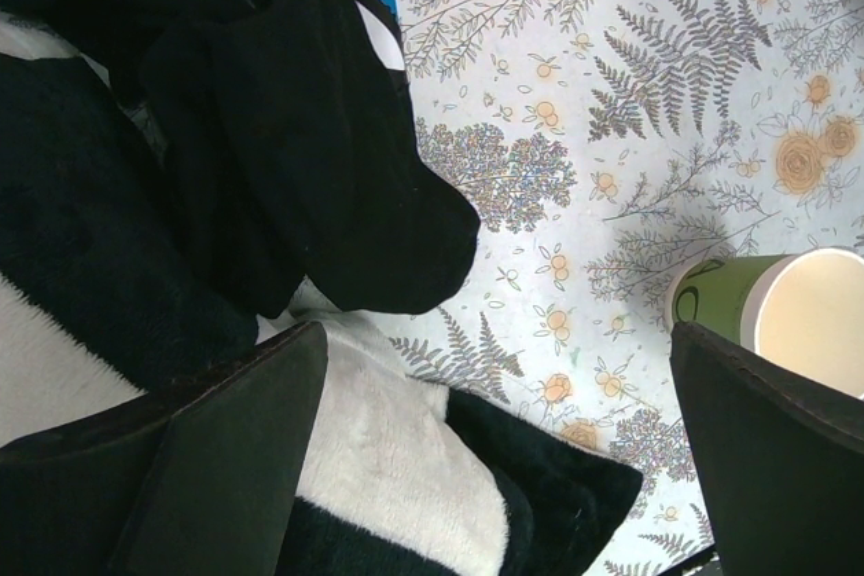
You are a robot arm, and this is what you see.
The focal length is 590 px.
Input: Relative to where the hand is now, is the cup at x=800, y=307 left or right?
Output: right
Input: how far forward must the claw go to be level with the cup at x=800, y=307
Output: approx. 11.0 centimetres
